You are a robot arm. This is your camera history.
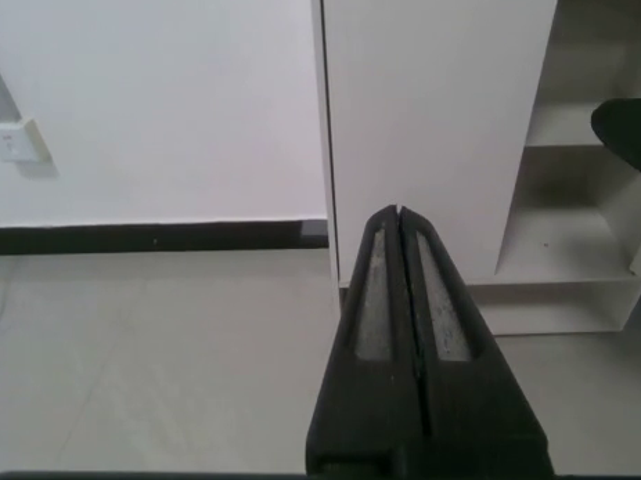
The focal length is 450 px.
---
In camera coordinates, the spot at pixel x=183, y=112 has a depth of 0.68 metres.
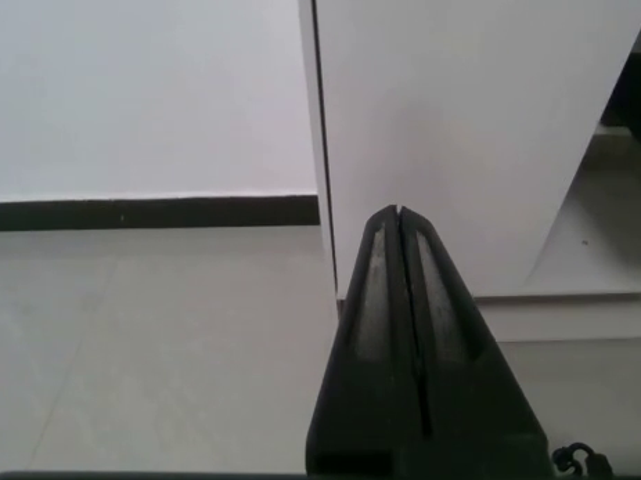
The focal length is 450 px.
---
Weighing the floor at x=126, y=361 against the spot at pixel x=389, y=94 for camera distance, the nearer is the spot at pixel x=389, y=94.
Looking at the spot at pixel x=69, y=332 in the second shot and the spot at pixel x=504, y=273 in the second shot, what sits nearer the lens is the spot at pixel x=504, y=273 in the second shot.
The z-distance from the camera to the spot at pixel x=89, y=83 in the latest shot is 0.55 metres.
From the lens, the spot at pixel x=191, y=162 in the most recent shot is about 0.62 metres away.
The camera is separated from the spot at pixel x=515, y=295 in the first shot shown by 0.67 metres.
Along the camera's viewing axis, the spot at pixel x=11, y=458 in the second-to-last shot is 0.57 metres out.
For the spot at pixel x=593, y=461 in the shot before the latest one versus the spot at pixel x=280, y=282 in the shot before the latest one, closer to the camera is the spot at pixel x=593, y=461 in the shot before the latest one.
